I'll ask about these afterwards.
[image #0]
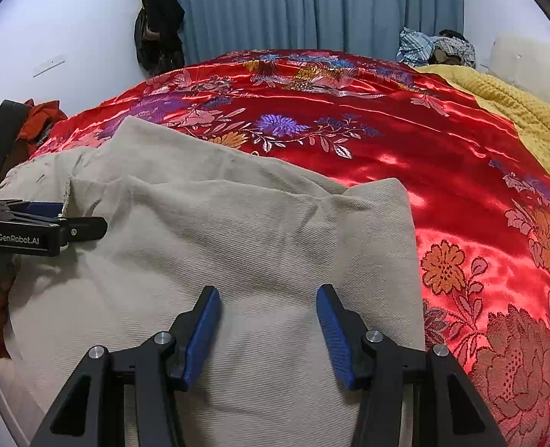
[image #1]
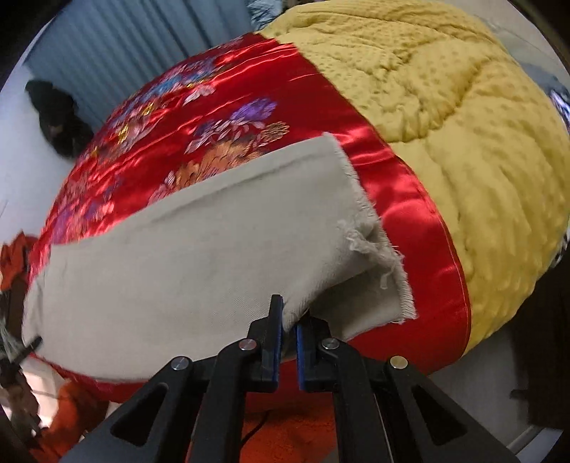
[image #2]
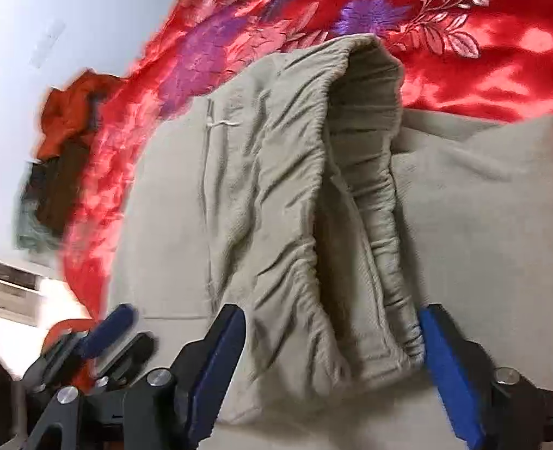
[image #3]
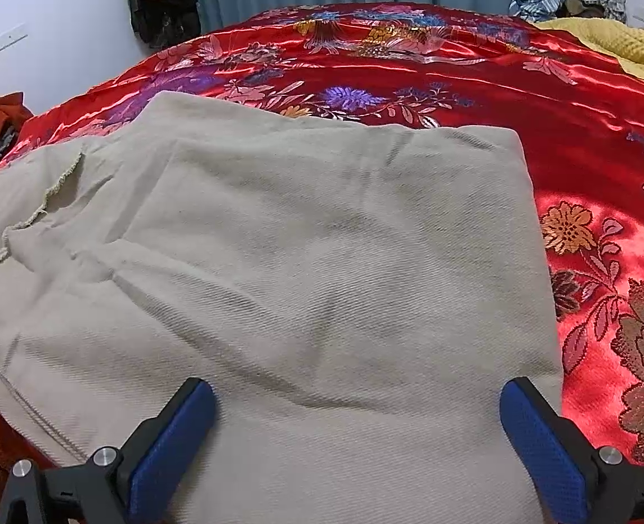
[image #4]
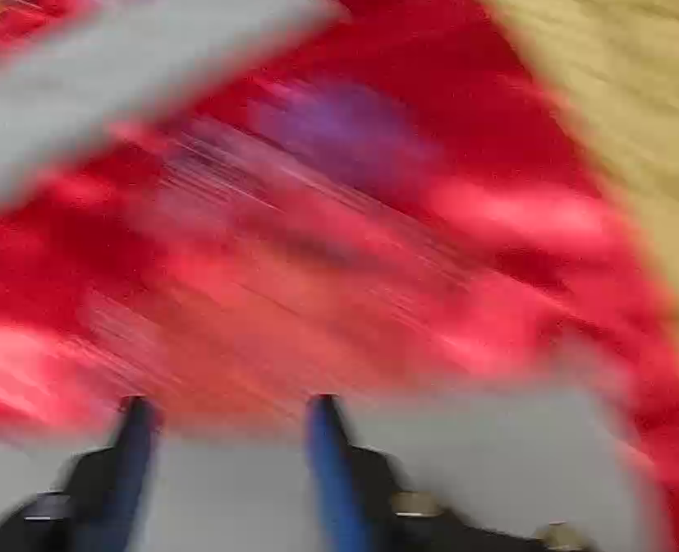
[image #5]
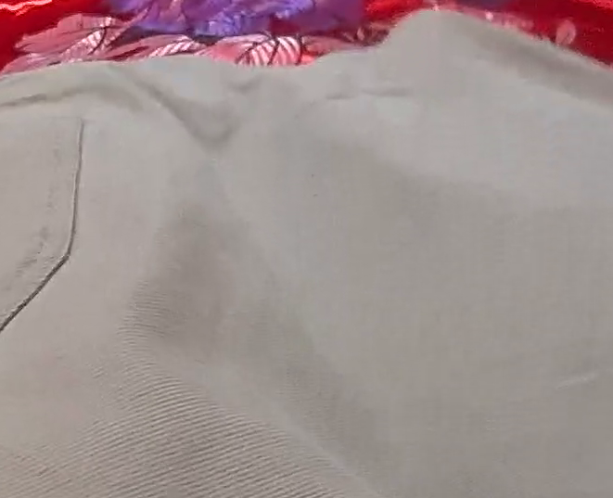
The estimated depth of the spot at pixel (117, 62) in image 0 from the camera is 171.8 cm.
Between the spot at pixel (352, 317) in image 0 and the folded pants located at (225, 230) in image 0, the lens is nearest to the spot at pixel (352, 317) in image 0.
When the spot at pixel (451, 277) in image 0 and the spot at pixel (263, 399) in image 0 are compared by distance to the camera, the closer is the spot at pixel (263, 399) in image 0.
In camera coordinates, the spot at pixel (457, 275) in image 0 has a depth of 10.4 cm.
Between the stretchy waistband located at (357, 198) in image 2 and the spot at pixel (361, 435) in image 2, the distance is 9.2 cm.
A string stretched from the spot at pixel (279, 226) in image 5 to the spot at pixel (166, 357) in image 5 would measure 7.2 cm.
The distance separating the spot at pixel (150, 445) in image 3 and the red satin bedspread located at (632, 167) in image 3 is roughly 31.1 cm.
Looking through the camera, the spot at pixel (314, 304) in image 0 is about 10.2 cm away.
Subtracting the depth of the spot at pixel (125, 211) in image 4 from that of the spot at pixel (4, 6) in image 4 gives 14.8 cm.
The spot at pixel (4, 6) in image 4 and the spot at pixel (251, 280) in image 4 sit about 41.8 cm from each other.
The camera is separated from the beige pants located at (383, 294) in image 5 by 16.3 cm.
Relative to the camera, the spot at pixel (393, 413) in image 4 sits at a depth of 15.5 cm.
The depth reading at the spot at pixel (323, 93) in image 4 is 22.8 cm.
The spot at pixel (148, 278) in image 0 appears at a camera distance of 10.8 cm.
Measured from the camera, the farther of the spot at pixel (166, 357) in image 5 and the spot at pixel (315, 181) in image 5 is the spot at pixel (315, 181) in image 5.
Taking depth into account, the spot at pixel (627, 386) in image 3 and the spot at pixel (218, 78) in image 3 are 46.2 cm apart.
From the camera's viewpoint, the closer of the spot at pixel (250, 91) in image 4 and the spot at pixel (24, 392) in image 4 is the spot at pixel (24, 392) in image 4.
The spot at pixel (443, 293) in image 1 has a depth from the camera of 10.6 cm.
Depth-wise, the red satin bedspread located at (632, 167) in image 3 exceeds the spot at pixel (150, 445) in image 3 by 10.4 cm.
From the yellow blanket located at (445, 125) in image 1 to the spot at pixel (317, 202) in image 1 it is 16.5 cm.
